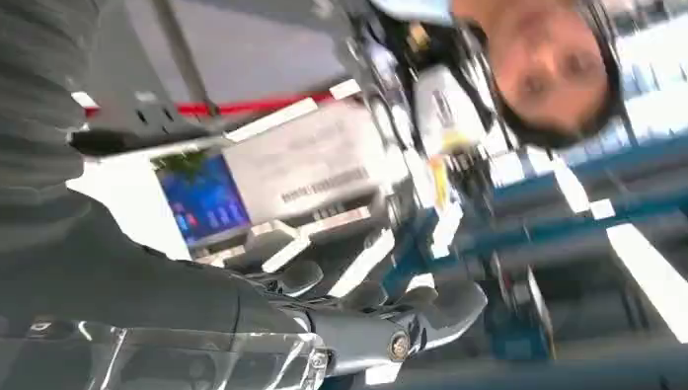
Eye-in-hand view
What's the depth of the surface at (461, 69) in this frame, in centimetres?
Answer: Depth: 187 cm.
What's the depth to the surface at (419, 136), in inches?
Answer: I'd estimate 77 in.
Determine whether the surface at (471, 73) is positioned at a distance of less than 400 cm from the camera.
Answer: yes
